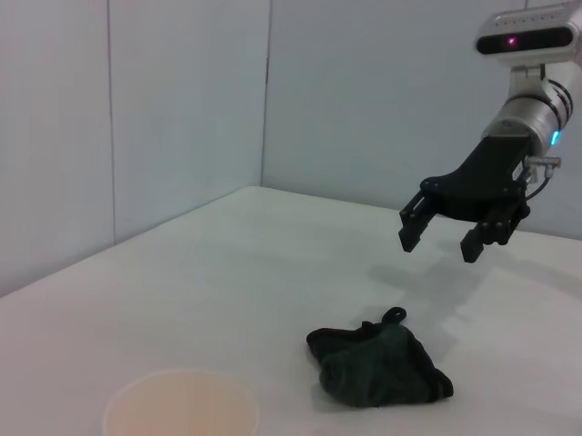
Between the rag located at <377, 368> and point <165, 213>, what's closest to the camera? The rag located at <377, 368>.
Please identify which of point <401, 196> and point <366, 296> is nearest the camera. Point <366, 296>.
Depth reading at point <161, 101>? 0.707 metres.
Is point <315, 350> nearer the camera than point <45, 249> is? Yes.
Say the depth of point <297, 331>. 0.511 metres.
